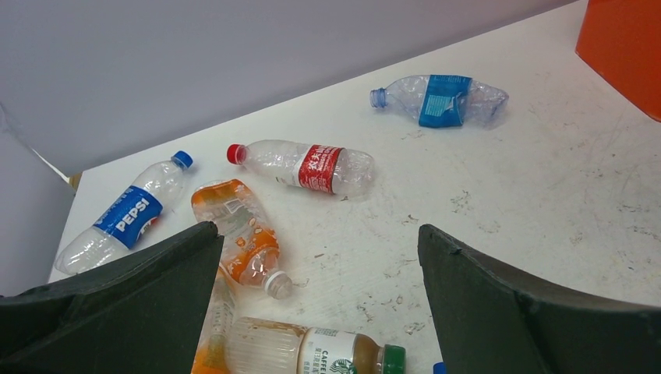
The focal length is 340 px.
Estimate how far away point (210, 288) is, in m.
0.14
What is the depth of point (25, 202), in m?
0.55
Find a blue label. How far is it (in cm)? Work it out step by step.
Location: (132, 213)
Opposite edges: (113, 235), (148, 193)
Apparent span = √((148 − 113)² + (235 − 193)²) = 55 px
Physical span ≈ 7.3 cm
Distance = focal length × physical span / apparent span = 340 × 7.3 / 55 = 45.1 cm
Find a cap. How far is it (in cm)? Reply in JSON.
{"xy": [393, 351], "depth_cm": 29.9}
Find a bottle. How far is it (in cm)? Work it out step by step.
Location: (104, 243)
Opposite edges: (114, 203), (143, 232)
Apparent span = √((143 − 114)² + (232 − 203)²) = 41 px
Physical span ≈ 5.7 cm
Distance = focal length × physical span / apparent span = 340 × 5.7 / 41 = 47.3 cm
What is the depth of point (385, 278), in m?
0.39
